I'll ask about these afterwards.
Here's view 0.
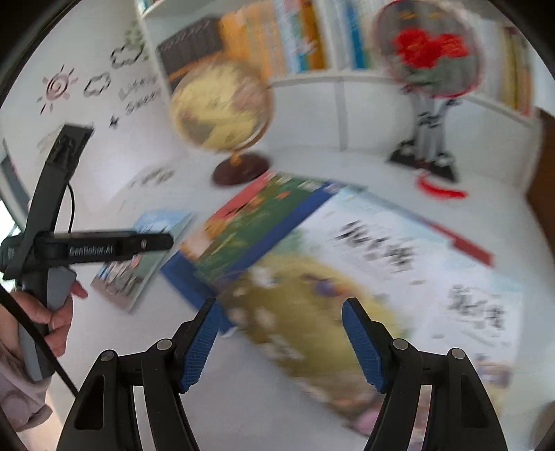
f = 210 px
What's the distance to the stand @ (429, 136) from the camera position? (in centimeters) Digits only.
29.5
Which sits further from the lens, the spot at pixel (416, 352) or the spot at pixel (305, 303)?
spot at pixel (305, 303)
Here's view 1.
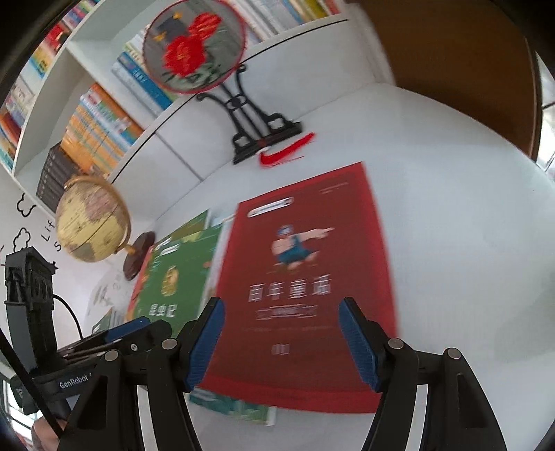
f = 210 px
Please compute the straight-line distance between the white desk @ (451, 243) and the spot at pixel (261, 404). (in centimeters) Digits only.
19.7
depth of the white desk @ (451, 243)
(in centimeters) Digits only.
13.0
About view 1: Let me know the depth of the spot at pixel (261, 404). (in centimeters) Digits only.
13.5
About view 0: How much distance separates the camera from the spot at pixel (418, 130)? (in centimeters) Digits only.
30.3
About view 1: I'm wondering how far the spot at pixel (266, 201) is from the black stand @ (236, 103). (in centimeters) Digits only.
22.1
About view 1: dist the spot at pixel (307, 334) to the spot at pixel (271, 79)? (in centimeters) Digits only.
43.8
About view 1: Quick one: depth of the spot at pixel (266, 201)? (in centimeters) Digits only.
25.8
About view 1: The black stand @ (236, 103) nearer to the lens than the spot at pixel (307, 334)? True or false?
False.
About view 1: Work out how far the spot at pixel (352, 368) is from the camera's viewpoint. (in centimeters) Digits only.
11.5
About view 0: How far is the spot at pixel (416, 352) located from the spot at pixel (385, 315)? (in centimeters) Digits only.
11.3
